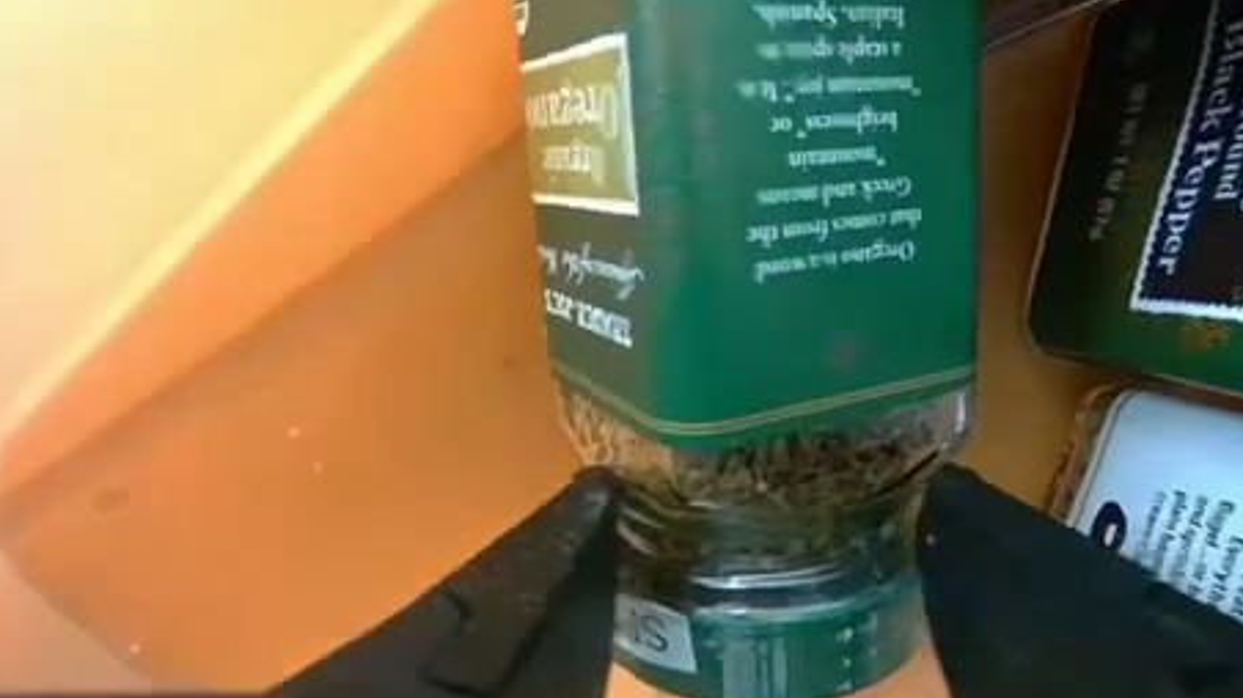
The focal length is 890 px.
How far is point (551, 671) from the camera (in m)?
0.073
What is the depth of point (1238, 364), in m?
0.094
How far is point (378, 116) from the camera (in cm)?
11.7
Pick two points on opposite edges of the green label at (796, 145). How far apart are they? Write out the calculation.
Actual size ~ 4.8 cm
Edge pixels: (529, 145), (974, 145)
Size in the image = 974 - 529 = 445 px
